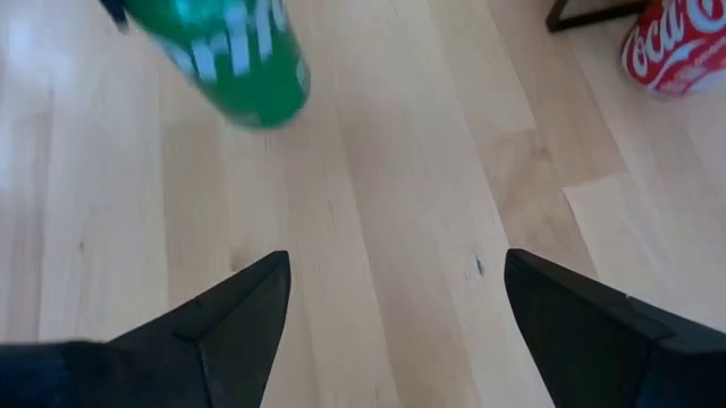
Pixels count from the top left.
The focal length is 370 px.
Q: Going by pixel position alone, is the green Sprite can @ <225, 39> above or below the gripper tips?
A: above
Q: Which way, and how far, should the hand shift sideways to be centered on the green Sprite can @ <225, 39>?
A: left 7.0 cm
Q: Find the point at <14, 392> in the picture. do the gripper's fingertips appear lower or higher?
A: higher
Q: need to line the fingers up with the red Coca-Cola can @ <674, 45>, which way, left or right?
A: right
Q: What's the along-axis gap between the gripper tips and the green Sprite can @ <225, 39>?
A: around 7.6 cm
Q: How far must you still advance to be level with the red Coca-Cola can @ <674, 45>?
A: around 15.3 cm
